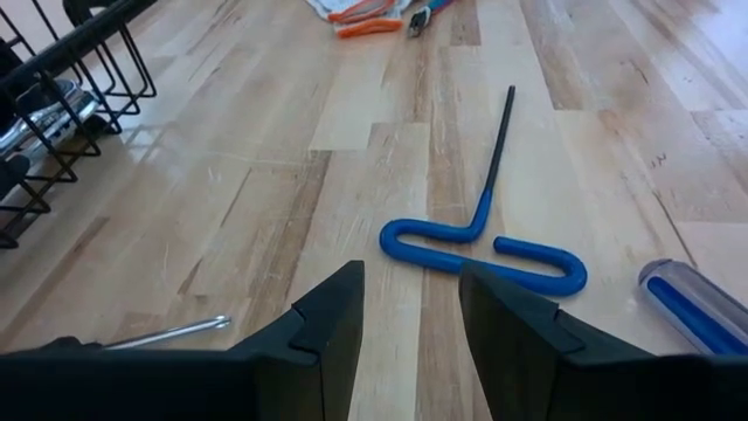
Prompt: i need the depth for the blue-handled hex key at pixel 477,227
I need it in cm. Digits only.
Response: 20.7

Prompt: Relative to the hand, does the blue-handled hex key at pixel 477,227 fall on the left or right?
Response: right

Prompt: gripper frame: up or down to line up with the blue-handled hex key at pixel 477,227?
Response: down

